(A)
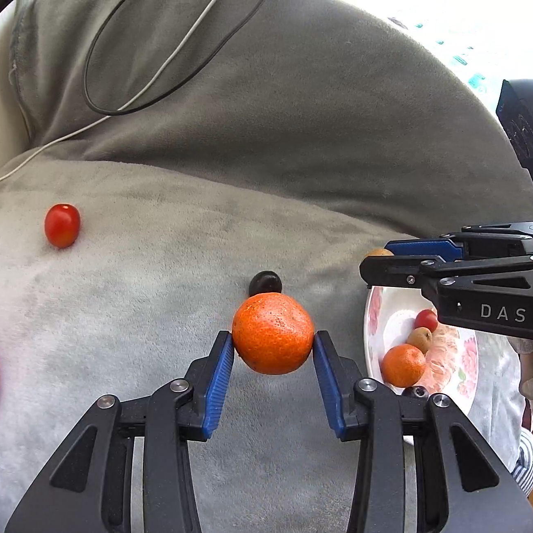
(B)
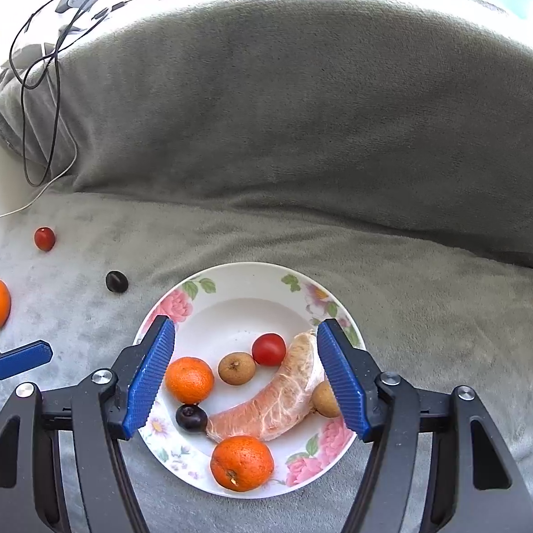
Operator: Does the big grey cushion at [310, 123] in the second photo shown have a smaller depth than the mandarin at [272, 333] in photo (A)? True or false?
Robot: false
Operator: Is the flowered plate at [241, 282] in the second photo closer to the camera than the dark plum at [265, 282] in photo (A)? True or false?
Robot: false
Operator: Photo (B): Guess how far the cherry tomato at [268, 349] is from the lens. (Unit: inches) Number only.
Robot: 7.5
